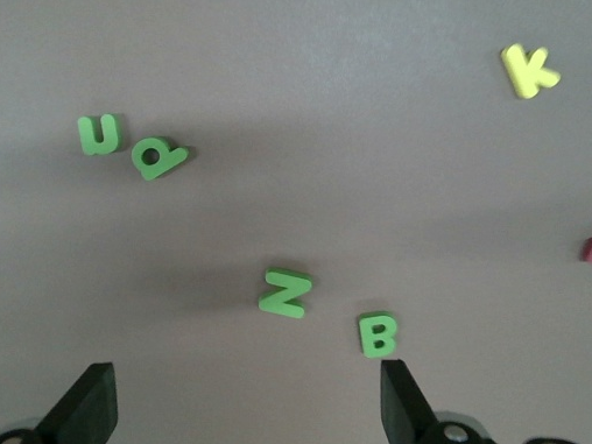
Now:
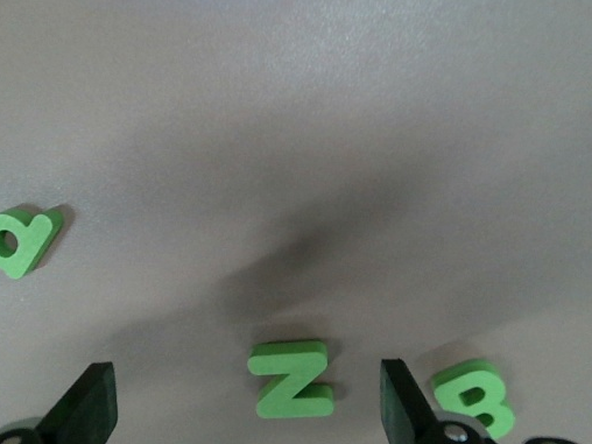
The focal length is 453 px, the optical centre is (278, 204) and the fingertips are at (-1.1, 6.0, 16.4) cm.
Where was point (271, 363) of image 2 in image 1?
[279, 278]
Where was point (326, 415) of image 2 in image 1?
[299, 318]
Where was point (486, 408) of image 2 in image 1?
[382, 337]
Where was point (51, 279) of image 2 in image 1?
[169, 186]
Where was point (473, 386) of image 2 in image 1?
[380, 323]
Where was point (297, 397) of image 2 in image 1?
[286, 303]
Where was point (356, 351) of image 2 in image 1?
[326, 288]
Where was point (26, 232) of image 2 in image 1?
[167, 155]
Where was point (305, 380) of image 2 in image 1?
[295, 294]
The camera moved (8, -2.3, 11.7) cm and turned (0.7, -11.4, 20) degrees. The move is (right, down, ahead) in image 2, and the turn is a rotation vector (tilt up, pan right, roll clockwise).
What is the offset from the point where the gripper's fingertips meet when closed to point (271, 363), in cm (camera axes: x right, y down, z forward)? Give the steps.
In image 1: (279, 278)
Lens distortion: small
Corrected for the turn = (279, 278) rotated by (-0.7, 11.4, -20) degrees = (396, 265)
Parallax in x = 396 − 271 = 125 px
Pixels from centre = 396 − 278 = 118 px
Depth = (focal length × move right − pixels from centre × move ahead) / parallax = (453 × 8 − 118 × 11.7) / 125 = (3624 − 1380.6) / 125 = 2243.4 / 125 = 17.9 cm
Right of the camera = (x − centre x) × depth / focal length = (271 − 278) × 17.9 / 453 = -0.3 cm
Down from the camera = (y − centre y) × depth / focal length = (363 − 204) × 17.9 / 453 = 6.3 cm
Offset = (right, down, depth) − fingertips = (-0.3, 6.3, 17.9) − (-1.1, 6.0, 16.4) = (0.8, 0.3, 1.5) cm
Would the fingertips close on that exact spot? maybe
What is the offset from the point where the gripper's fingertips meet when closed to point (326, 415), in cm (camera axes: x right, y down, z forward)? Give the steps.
In image 1: (299, 318)
Lens distortion: small
Corrected for the turn = (299, 318) rotated by (-0.7, 11.4, -20) degrees = (431, 298)
Parallax in y = 298 − 415 = -117 px
Pixels from centre = 298 − 204 = 94 px
Depth = (focal length × move down − pixels from centre × move ahead) / parallax = (453 × (-2.3) − 94 × 11.7) / (-117) = (-1041.9 − 1099.8) / (-117) = -2141.7 / (-117) = 18.3 cm
Right of the camera = (x − centre x) × depth / focal length = (326 − 278) × 18.3 / 453 = 1.9 cm
Down from the camera = (y − centre y) × depth / focal length = (415 − 204) × 18.3 / 453 = 8.5 cm
Offset = (right, down, depth) − fingertips = (1.9, 8.5, 18.3) − (-1.1, 6.0, 16.4) = (3.0, 2.5, 1.9) cm
Would the fingertips close on that exact spot? no
